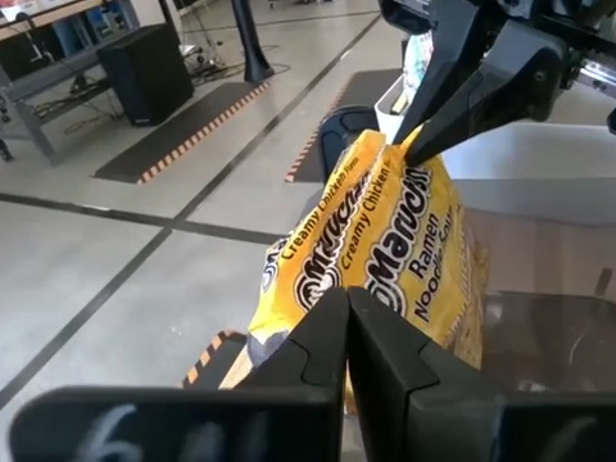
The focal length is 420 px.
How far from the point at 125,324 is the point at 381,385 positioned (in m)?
1.623

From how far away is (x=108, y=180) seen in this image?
2488mm

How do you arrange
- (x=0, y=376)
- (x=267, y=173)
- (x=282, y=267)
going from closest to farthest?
1. (x=282, y=267)
2. (x=0, y=376)
3. (x=267, y=173)

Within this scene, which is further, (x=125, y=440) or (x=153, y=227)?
(x=153, y=227)

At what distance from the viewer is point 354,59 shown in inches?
131.18

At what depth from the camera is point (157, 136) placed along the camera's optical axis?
2870mm

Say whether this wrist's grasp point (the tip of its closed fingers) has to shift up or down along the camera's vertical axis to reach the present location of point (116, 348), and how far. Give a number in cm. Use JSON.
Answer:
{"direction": "down", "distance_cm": 38.6}

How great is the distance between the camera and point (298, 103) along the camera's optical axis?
285.3 centimetres

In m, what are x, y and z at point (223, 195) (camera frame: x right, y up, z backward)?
(-0.420, 0.176, -2.089)

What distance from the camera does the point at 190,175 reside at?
2333mm

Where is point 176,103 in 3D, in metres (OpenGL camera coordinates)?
(-1.005, 0.976, -3.187)

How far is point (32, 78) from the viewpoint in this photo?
275.3 centimetres

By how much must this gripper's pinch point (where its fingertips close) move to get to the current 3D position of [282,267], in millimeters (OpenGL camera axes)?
(-20, 7, -39)

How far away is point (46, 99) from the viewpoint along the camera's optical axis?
3.129 metres

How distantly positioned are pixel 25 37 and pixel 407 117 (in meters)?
3.498

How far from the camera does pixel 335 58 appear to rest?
3451 millimetres

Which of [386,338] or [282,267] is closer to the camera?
[386,338]

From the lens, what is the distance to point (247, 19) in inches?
125.57

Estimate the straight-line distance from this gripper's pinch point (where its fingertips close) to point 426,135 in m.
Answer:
0.123

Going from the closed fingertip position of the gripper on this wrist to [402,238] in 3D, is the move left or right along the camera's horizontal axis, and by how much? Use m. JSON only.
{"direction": "right", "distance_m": 0.030}

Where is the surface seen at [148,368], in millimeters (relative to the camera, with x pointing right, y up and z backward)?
(-515, -445, -1336)

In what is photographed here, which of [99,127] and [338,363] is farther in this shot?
[99,127]

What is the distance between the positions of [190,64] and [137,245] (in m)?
2.436

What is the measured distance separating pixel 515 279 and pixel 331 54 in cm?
359.3

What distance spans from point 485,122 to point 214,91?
3.426 meters

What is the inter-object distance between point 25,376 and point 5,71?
7.463ft

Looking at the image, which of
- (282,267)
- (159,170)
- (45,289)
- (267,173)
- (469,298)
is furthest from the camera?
(159,170)
